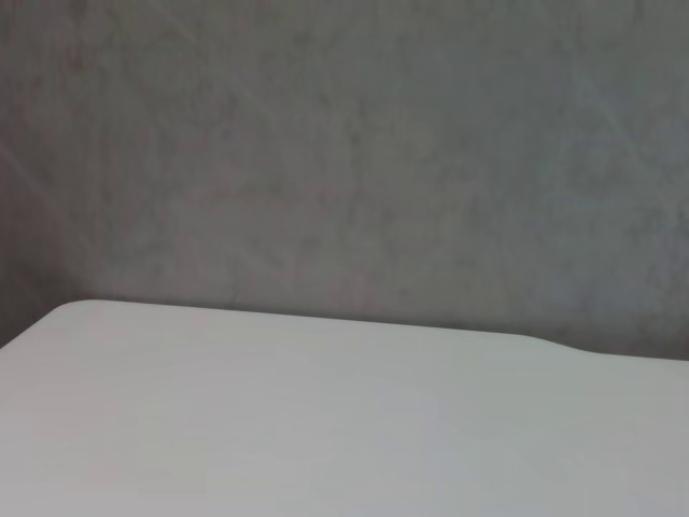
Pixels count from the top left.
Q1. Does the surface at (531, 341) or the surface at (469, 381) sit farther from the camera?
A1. The surface at (531, 341) is the more distant one.

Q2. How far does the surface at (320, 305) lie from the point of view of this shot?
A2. 22.4 inches or so.

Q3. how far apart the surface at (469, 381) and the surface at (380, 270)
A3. I'd say 5.1 inches.

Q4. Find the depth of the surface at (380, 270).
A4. Roughly 21.8 inches from the viewpoint.

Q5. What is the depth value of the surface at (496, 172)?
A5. The camera is 20.3 inches from the surface at (496, 172).

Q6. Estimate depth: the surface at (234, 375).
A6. That's 18.1 inches.

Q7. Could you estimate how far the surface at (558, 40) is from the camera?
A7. 18.8 inches from the camera.

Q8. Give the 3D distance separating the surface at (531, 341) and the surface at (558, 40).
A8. They're about 9.2 inches apart.

